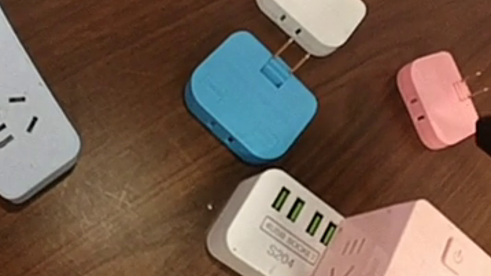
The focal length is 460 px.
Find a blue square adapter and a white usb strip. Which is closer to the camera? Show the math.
Blue square adapter: at (244, 94), depth ≈ 24.0 cm
White usb strip: at (19, 135), depth ≈ 17.0 cm
Depths: 17.0 < 24.0
Answer: white usb strip
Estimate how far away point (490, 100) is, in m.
0.369
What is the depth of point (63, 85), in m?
0.208
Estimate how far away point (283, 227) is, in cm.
22.2
